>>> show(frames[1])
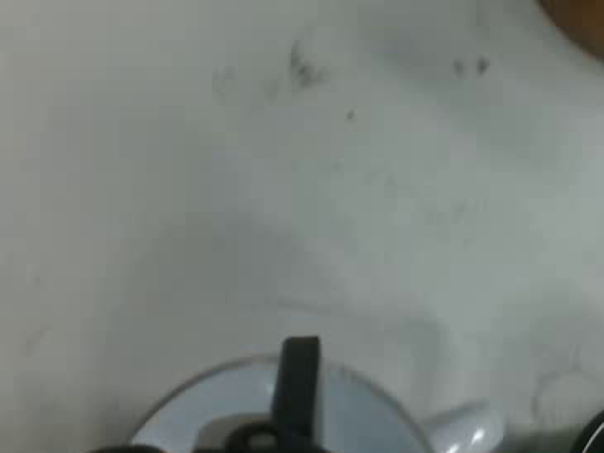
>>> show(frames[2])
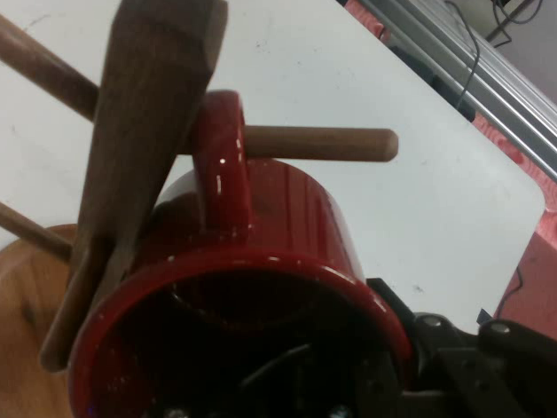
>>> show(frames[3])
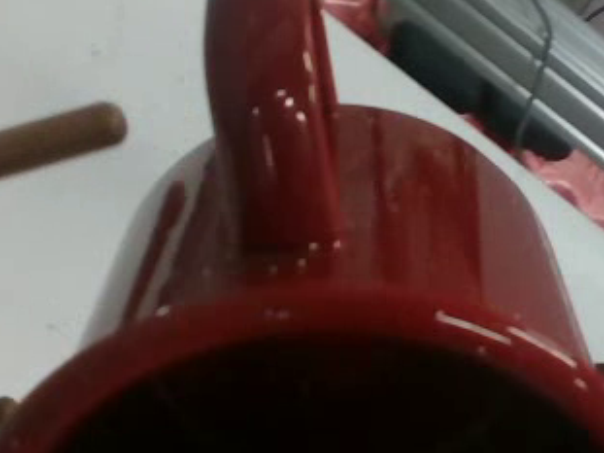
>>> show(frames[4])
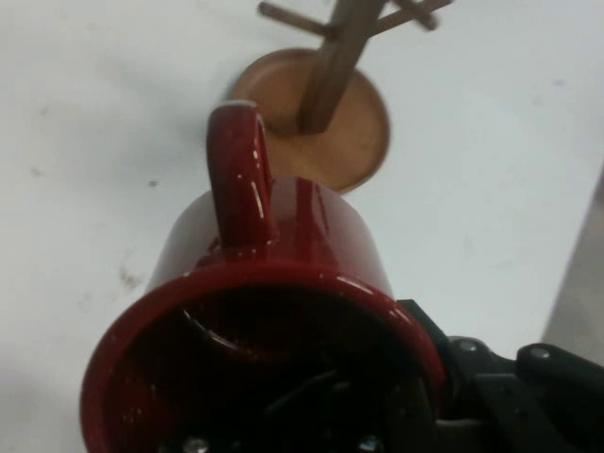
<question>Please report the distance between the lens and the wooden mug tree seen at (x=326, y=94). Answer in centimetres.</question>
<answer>44.7 centimeters.</answer>
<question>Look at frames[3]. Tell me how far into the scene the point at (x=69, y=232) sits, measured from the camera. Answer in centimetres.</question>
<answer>58.0 centimeters.</answer>
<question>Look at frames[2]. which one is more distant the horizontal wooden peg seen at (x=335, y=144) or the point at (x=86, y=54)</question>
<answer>The point at (x=86, y=54).</answer>
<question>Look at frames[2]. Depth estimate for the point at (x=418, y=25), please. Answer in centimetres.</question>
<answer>79.4 centimeters.</answer>
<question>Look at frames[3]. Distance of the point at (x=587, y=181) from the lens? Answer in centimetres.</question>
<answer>106.8 centimeters.</answer>
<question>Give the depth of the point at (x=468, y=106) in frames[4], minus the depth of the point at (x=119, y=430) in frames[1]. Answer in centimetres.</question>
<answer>20.3 centimeters.</answer>
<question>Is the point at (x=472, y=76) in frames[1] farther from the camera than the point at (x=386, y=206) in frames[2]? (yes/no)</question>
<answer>No.</answer>
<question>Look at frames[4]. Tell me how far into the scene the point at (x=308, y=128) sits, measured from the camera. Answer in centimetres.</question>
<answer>49.8 centimeters.</answer>
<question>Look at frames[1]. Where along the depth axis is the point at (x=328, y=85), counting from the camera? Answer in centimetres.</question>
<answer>43.4 centimeters.</answer>
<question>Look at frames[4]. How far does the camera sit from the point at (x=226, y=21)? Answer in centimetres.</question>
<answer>54.5 centimeters.</answer>
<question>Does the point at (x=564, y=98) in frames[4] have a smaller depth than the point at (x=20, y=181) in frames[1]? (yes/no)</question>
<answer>No.</answer>
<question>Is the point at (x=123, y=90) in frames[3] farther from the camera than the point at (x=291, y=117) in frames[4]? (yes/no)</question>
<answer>Yes.</answer>
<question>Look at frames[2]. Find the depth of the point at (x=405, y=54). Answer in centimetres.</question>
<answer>88.1 centimeters.</answer>
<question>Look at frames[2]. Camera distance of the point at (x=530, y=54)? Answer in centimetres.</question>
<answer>93.3 centimeters.</answer>
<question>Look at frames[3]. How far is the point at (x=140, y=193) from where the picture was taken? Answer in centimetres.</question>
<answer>60.7 centimeters.</answer>
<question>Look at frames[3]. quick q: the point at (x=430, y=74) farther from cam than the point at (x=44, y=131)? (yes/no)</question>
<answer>Yes.</answer>
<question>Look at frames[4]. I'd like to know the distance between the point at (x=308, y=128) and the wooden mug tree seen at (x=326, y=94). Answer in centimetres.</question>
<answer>5.5 centimeters.</answer>
